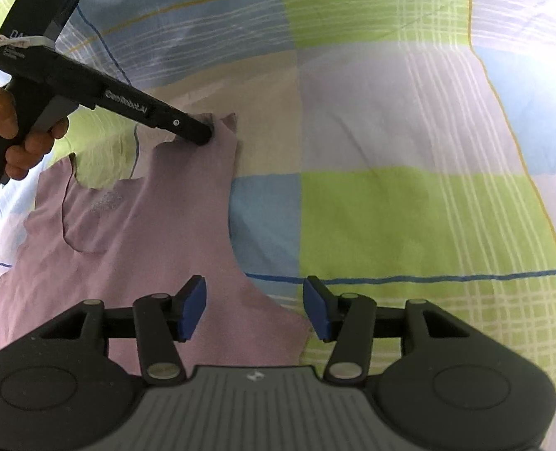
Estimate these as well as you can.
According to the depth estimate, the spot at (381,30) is 23.1 cm from the camera.
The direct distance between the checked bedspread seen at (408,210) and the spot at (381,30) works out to 18.1 cm.
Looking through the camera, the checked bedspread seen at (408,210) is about 16.5 cm away.
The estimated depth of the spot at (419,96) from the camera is 19.8 cm.
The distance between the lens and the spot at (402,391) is 5.1 cm.
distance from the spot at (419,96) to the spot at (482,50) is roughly 10.2 cm
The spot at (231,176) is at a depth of 21.1 cm.
